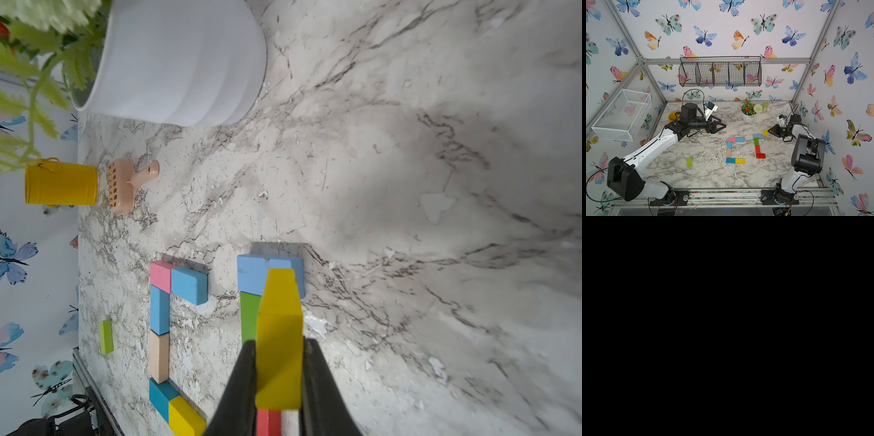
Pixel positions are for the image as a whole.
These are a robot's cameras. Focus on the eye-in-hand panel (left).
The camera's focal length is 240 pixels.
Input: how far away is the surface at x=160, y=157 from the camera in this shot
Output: Estimated at 0.333 metres.
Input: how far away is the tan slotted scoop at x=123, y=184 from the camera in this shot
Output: Estimated at 0.383 metres.
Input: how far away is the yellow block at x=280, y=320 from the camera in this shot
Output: Estimated at 0.083 metres.
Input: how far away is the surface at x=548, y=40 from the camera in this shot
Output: Estimated at 0.109 metres.
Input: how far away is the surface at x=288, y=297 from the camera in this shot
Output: Estimated at 0.099 metres.
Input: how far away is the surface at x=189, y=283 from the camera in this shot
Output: Estimated at 0.259 metres.
